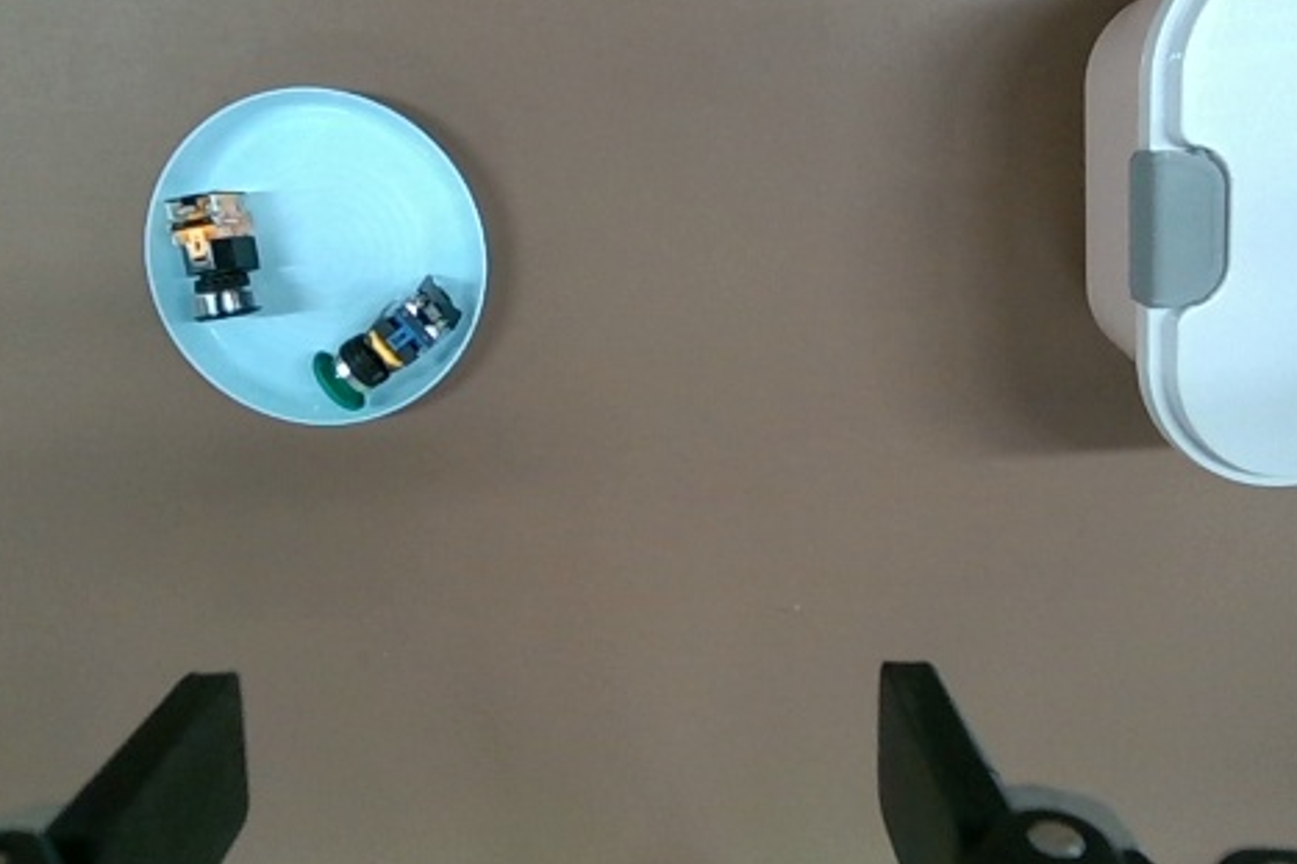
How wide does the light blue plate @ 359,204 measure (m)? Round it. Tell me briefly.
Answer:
Just about 0.19 m.
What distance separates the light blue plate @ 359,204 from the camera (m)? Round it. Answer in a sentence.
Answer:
The depth is 0.59 m.
